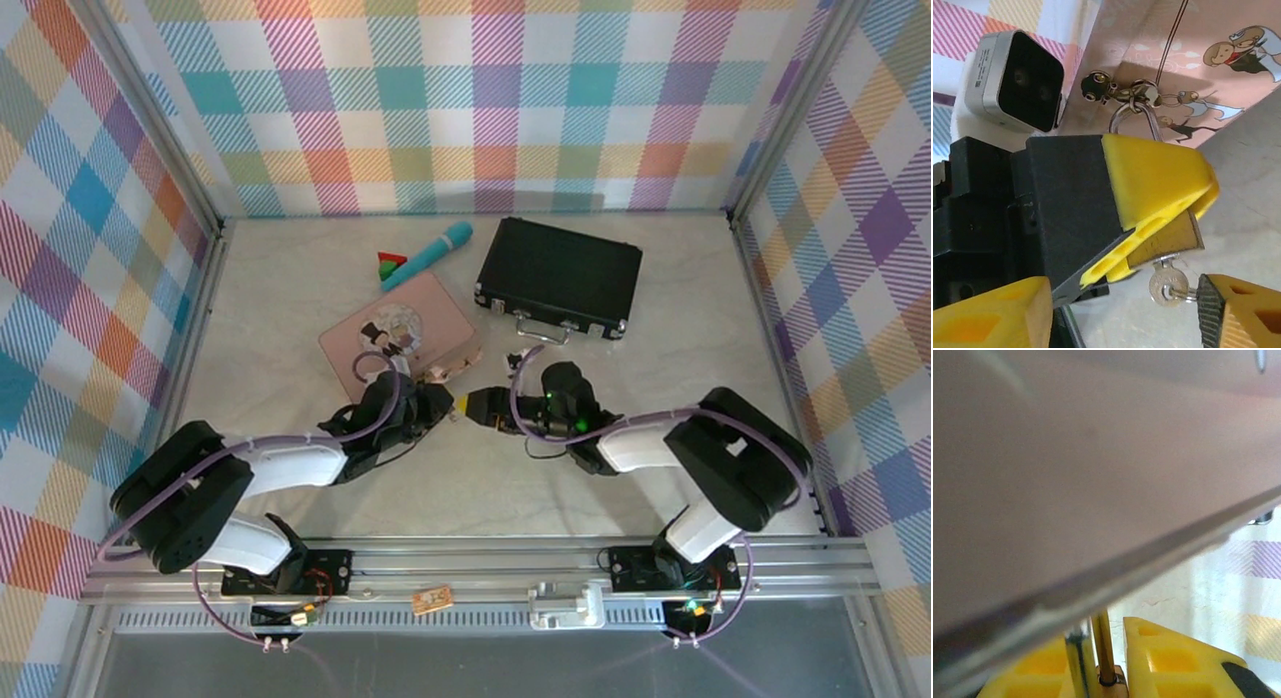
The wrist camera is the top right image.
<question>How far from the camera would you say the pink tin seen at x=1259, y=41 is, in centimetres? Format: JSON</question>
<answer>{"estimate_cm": 12.5}</answer>
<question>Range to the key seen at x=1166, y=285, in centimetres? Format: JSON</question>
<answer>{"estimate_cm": 12.1}</answer>
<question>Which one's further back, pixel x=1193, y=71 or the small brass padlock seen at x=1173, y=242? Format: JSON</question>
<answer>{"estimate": "pixel x=1193, y=71"}</answer>
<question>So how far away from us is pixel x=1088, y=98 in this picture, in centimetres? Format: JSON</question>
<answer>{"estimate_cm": 15.8}</answer>
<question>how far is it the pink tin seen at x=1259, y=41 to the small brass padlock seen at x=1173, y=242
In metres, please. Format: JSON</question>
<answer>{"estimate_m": 0.084}</answer>
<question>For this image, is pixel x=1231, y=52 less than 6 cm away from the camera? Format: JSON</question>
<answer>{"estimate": false}</answer>
